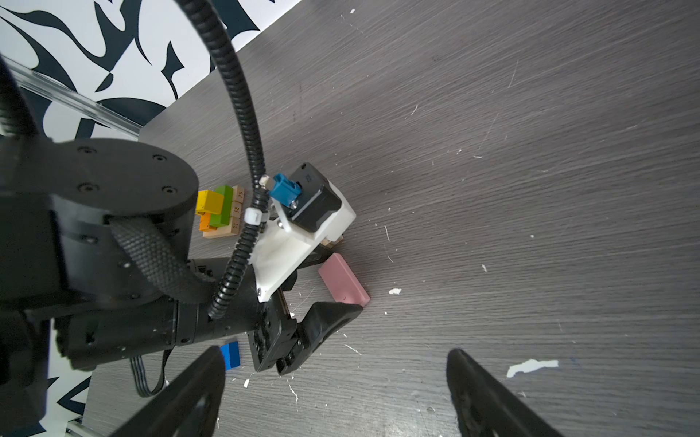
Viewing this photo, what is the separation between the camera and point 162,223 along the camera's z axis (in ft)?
0.351

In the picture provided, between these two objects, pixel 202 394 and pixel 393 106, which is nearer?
pixel 202 394

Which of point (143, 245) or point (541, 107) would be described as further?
point (541, 107)

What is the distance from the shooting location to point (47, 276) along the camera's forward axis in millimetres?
99

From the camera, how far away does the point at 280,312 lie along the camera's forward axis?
0.172 metres

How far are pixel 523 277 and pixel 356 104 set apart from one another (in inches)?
10.04

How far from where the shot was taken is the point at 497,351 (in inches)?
7.49

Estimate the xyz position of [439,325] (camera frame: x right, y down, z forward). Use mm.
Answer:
(90, 88, 216)

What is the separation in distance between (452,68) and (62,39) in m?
0.797

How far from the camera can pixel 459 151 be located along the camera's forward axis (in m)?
0.238

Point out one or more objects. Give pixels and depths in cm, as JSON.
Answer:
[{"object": "tower", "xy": [218, 210], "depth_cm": 36.5}]

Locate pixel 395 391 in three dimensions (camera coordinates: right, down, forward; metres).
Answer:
(0.054, 0.148, 0.224)

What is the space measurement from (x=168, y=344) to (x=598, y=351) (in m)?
0.274

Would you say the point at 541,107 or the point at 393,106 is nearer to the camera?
the point at 541,107

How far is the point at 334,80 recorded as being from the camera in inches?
13.98

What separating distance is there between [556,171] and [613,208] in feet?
0.135

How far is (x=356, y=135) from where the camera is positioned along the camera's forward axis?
311 millimetres

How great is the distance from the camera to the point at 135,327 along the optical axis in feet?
0.431
